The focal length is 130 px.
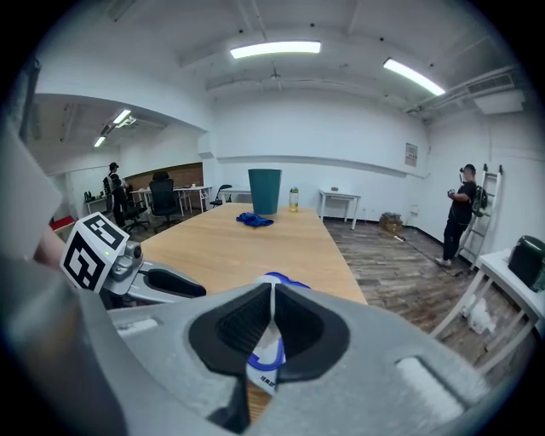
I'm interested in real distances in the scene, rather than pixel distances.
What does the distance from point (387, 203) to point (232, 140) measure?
4.191 m

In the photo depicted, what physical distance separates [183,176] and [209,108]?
6.523 feet

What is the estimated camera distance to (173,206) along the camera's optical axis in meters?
2.296

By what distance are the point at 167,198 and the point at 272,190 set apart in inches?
102.59

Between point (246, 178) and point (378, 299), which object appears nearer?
point (378, 299)

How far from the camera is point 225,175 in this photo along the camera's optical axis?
3.109 m

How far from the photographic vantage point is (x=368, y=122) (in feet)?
6.872

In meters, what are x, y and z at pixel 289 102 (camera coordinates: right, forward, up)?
(0.346, 2.244, 2.564)

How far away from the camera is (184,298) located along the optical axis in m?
0.129

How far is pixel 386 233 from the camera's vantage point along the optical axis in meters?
2.286

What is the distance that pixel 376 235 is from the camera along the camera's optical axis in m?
2.206

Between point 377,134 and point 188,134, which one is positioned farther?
point 188,134

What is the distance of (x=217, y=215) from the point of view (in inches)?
30.55

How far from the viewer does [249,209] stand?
961mm

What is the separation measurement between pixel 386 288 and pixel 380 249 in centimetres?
95.1

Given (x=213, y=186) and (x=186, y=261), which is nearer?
(x=186, y=261)

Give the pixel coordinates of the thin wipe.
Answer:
[272, 336]

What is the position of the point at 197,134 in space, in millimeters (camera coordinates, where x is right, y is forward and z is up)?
(-1900, 2581, 2117)
